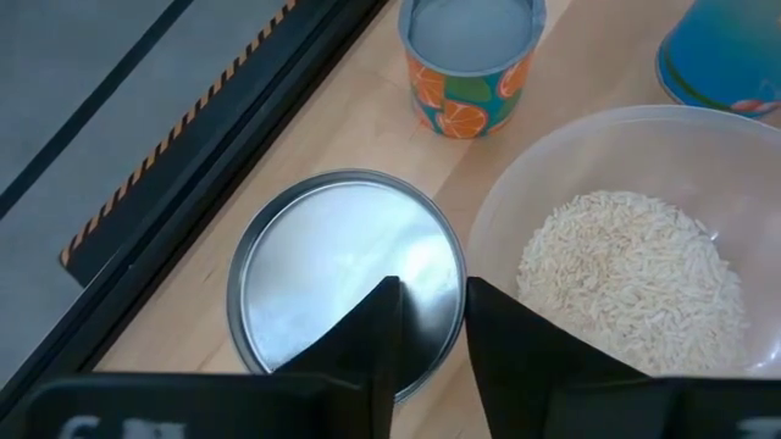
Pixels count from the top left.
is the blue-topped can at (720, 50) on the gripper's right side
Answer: Yes
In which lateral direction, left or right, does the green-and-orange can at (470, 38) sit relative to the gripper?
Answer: Right
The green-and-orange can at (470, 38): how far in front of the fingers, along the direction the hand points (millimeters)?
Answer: About 96 mm
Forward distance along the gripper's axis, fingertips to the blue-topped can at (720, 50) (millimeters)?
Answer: About 99 mm
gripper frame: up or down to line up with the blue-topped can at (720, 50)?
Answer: Up
